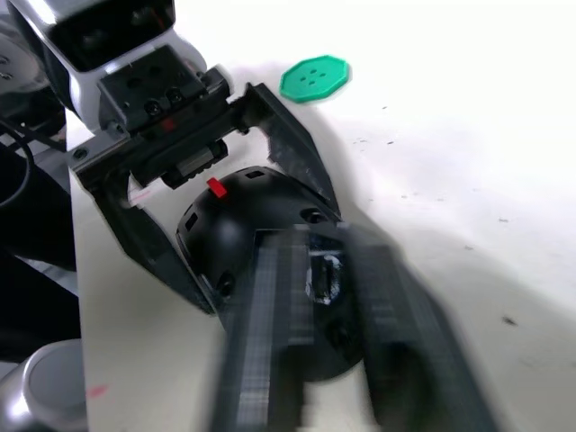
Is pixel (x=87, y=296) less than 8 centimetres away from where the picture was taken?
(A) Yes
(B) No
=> B
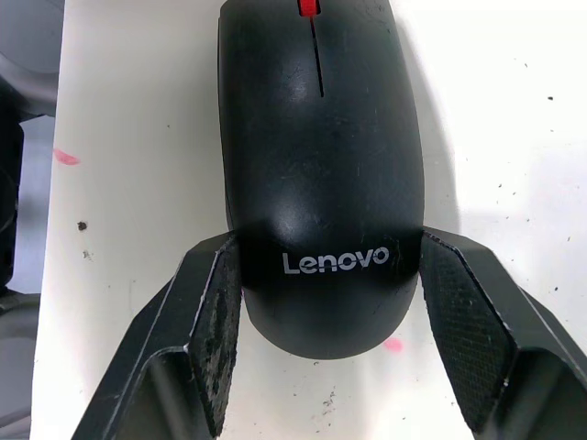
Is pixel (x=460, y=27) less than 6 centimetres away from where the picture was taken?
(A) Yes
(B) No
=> B
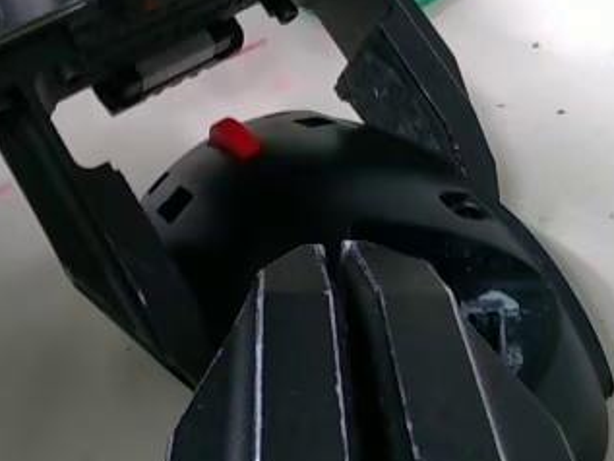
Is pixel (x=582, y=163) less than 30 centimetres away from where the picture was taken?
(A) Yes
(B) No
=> A
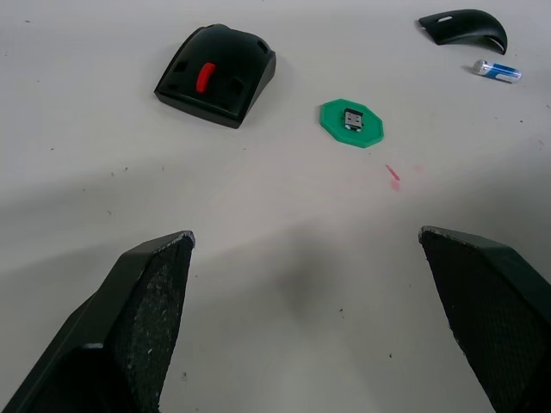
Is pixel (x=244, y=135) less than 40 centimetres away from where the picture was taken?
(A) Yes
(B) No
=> A
